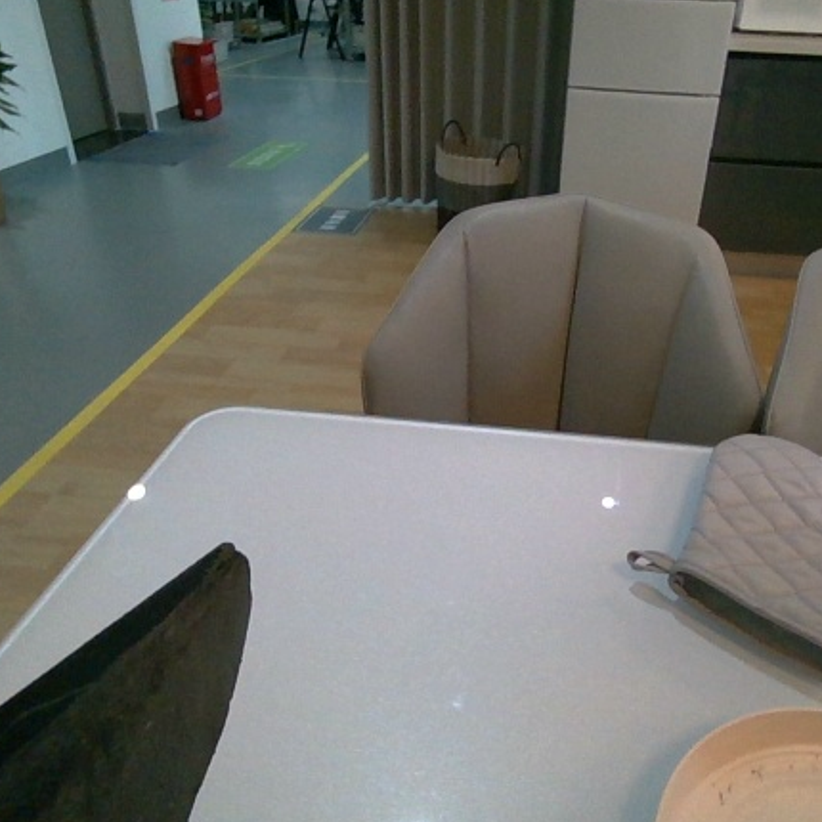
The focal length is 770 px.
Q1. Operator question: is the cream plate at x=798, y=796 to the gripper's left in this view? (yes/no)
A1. No

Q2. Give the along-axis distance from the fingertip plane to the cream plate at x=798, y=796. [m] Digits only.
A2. 0.186

